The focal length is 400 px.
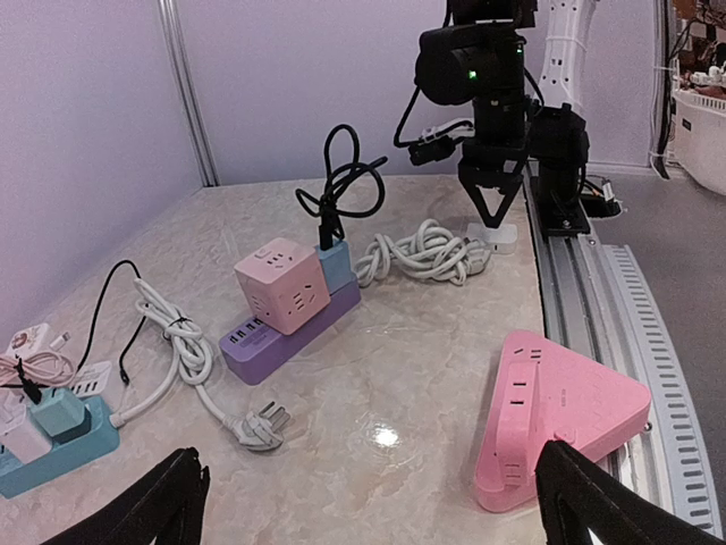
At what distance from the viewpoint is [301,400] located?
0.329 metres

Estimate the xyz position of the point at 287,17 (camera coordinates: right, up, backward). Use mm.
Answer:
(-158, 524, -699)

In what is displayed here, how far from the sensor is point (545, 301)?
388 mm

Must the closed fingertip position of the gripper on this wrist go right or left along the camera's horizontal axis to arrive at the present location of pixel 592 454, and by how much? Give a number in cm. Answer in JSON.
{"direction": "right", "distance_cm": 14.6}

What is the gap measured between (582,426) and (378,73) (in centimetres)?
71.6

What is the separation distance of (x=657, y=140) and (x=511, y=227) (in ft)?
1.495

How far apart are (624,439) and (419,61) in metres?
0.347

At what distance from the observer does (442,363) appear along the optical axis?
342 millimetres

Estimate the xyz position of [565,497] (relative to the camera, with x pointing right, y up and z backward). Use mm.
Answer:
(48, -53, -76)

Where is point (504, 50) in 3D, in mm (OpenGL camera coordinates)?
(131, 208, -320)

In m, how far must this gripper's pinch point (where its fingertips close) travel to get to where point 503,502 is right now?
0.170

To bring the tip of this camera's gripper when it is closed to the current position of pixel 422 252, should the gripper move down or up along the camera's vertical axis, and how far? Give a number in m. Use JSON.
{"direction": "up", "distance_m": 0.073}

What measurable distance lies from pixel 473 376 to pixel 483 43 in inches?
11.70

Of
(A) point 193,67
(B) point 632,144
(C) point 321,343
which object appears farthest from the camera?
(A) point 193,67

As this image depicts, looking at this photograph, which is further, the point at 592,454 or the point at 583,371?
the point at 583,371

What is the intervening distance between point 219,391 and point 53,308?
0.433m

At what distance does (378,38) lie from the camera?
0.683m

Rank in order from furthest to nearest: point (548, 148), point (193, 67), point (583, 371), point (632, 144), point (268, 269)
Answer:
1. point (193, 67)
2. point (632, 144)
3. point (548, 148)
4. point (268, 269)
5. point (583, 371)

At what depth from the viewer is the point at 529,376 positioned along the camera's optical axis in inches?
7.96

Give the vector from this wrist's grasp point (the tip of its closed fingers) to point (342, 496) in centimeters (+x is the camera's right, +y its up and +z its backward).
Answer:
(-1.7, -10.4, -15.4)

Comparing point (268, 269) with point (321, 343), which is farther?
point (321, 343)

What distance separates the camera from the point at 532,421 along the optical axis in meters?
0.195

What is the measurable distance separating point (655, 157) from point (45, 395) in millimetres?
978

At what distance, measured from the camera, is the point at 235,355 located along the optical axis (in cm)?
34.2

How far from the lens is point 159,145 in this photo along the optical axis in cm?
79.1

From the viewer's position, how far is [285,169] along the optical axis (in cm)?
91.1

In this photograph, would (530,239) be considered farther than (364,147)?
No
